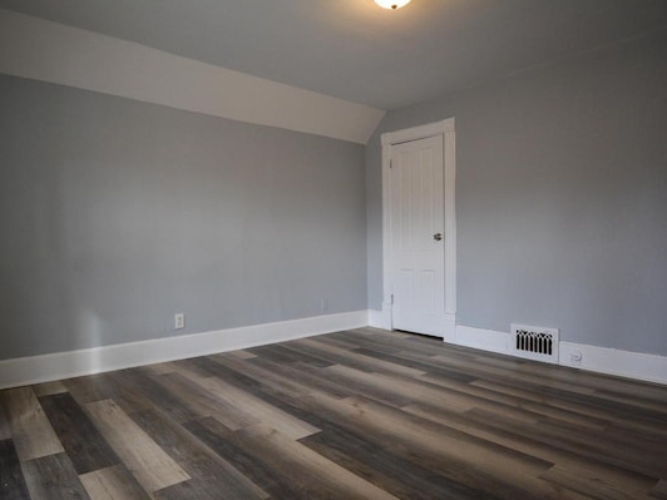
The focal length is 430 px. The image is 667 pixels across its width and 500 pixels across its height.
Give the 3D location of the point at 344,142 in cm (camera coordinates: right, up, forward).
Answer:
(12, 124, 499)

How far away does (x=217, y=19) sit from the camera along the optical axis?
9.03 feet

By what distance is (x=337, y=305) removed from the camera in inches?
194

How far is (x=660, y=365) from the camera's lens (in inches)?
122

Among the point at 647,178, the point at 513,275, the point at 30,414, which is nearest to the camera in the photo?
the point at 30,414

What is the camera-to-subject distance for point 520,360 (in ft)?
12.2

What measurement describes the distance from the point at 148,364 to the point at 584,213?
145 inches

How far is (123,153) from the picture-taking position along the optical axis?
11.2 ft

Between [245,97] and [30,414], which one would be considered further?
[245,97]

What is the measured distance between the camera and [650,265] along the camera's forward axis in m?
3.14

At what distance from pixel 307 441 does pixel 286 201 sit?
2.78 m

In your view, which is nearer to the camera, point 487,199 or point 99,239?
point 99,239

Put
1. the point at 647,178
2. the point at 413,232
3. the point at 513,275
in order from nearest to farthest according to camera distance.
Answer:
the point at 647,178 < the point at 513,275 < the point at 413,232

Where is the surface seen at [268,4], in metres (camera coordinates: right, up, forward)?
(-0.39, 1.47, 2.60)

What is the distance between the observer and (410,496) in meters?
1.69

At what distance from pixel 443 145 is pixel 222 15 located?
8.17 ft

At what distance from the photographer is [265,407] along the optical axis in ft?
8.57

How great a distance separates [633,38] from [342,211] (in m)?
2.91

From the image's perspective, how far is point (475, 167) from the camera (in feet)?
13.6

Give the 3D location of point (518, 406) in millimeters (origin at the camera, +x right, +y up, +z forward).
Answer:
(1114, -949, 2657)

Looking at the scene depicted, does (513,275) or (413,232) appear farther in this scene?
(413,232)

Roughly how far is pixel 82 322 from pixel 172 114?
6.11 feet

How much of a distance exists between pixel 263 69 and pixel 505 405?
3.12 metres
